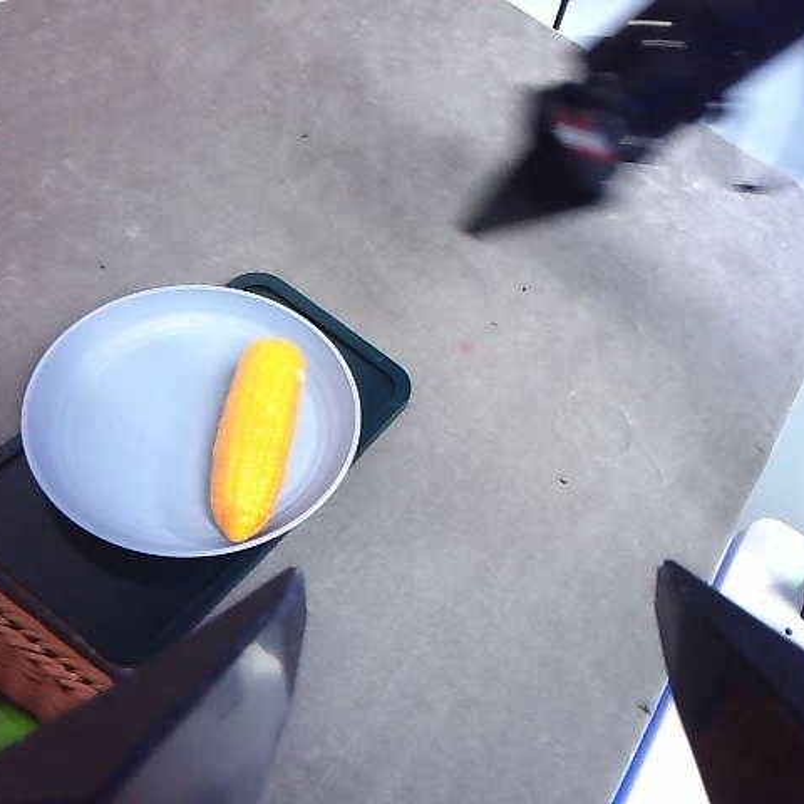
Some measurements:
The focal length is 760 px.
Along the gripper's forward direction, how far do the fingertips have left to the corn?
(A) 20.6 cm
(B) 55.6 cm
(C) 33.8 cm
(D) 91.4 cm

C

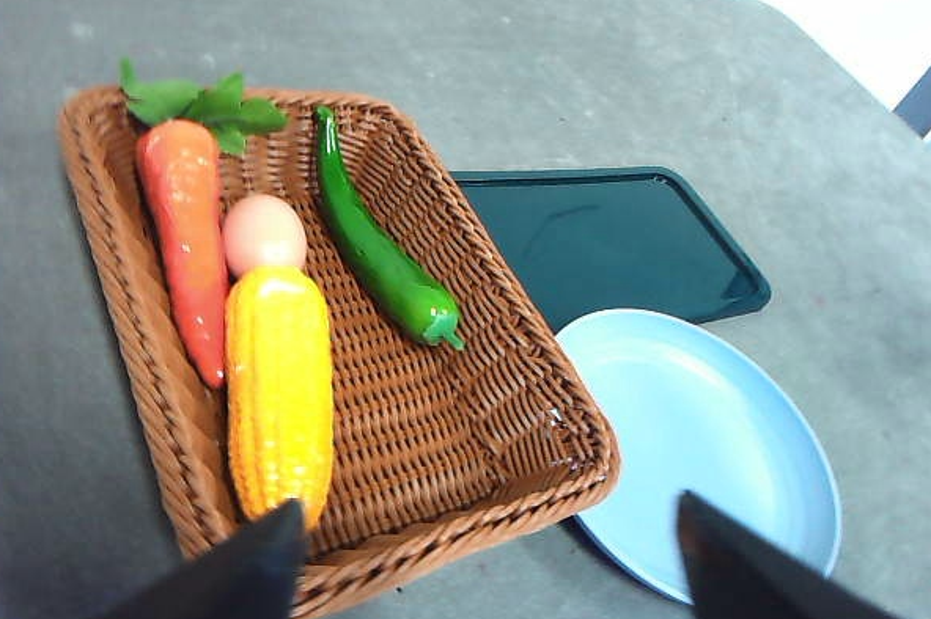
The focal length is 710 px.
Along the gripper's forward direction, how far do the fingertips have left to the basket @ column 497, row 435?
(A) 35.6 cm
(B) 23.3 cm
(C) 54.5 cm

B

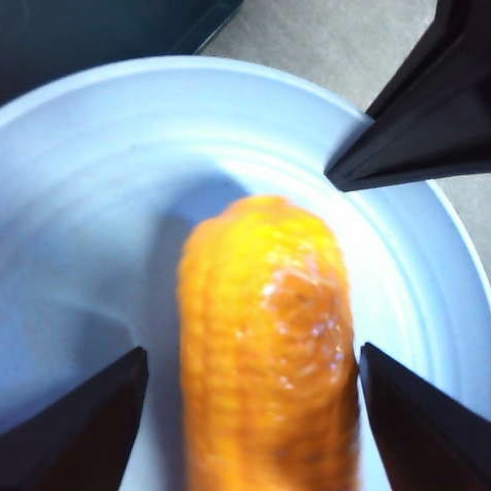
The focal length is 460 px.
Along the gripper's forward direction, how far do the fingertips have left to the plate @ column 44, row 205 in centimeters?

1.4 cm

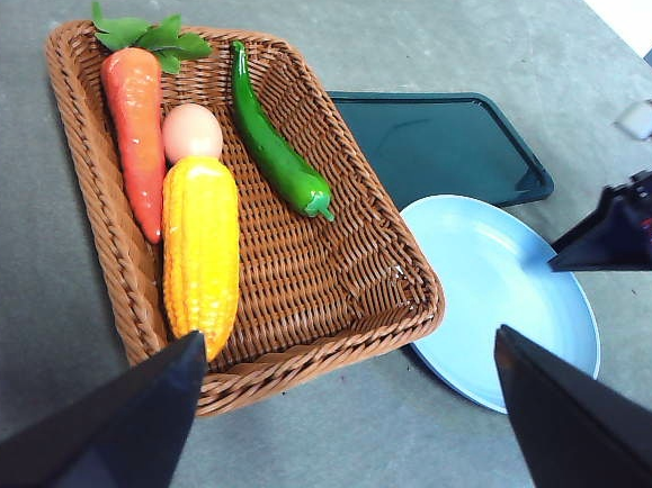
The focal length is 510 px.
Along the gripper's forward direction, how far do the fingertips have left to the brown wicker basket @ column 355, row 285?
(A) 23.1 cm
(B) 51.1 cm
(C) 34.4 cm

A

